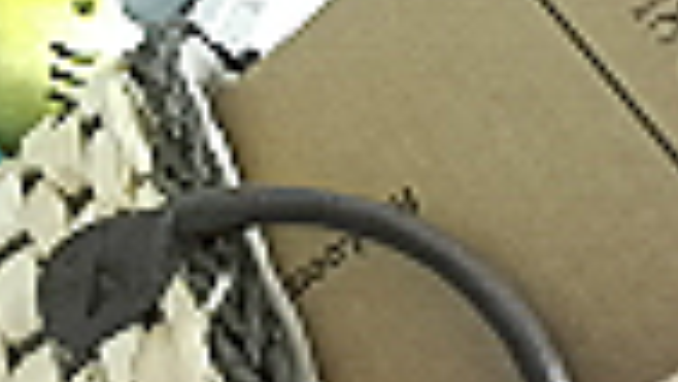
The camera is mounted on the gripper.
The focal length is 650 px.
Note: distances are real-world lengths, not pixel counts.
Query: Quick check: how far is the spot at pixel (602, 270) from the spot at pixel (169, 248)? Round it. Say it as you would aloud.
Result: nine centimetres
Query: Quick check: how far is the spot at pixel (580, 212) from the spot at pixel (183, 299)? Round it. Say it as you would aloud.
Result: eight centimetres
Query: Quick check: how far is the spot at pixel (335, 342) from the spot at pixel (479, 363)? Round it. Say it as you would aloud.
Result: four centimetres
